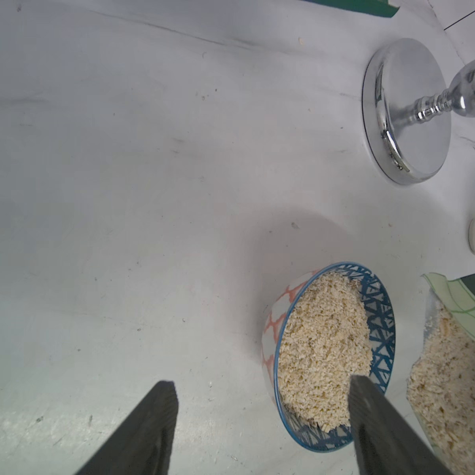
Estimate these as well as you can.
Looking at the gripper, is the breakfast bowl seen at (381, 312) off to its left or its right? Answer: right
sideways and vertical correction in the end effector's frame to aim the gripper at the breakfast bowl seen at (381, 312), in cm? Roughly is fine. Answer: 10cm right, 6cm down
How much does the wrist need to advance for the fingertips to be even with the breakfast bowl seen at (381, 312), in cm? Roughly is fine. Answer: roughly 10cm
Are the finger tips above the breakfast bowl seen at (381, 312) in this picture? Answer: no
